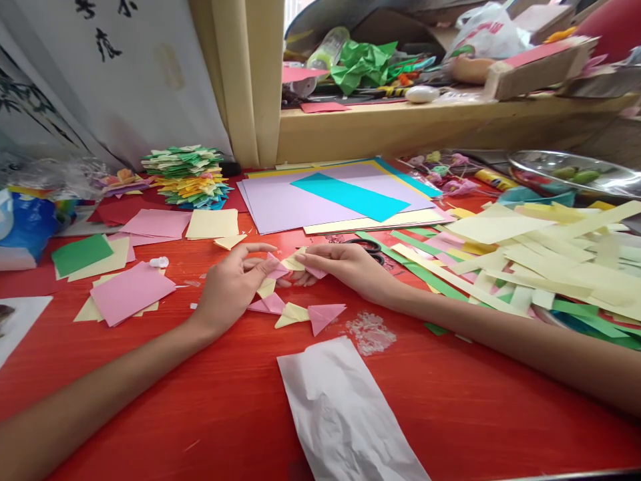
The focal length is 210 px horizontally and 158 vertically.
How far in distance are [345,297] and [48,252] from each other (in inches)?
17.25

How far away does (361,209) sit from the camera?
15.24 inches

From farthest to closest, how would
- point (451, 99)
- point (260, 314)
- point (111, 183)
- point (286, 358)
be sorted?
point (451, 99) → point (111, 183) → point (260, 314) → point (286, 358)

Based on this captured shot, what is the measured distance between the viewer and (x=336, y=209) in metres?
0.38

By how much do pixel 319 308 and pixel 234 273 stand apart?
9.7 centimetres

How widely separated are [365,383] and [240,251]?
0.18 metres

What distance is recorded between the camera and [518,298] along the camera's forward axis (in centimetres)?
28.6

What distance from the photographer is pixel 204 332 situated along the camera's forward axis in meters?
0.16

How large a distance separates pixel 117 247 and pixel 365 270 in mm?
339

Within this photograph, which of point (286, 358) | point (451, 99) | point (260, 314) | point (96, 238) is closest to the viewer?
point (286, 358)

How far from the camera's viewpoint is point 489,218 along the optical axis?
0.37 meters

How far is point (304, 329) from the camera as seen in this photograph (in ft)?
0.70

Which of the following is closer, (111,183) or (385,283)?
(385,283)

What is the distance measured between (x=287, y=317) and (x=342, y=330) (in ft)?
0.19

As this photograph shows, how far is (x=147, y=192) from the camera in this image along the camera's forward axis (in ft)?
1.14

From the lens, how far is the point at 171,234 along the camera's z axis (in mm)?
286

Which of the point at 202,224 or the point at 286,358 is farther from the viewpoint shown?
the point at 202,224

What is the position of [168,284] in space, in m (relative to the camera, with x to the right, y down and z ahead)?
(-0.185, 0.073, 0.221)

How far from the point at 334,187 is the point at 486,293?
30.3 cm

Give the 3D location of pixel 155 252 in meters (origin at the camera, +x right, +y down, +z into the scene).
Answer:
(-0.237, 0.022, 0.258)

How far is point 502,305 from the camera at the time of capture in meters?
0.28

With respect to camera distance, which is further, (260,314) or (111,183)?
(111,183)

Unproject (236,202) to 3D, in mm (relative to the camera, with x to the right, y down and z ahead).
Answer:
(-156, -96, 371)
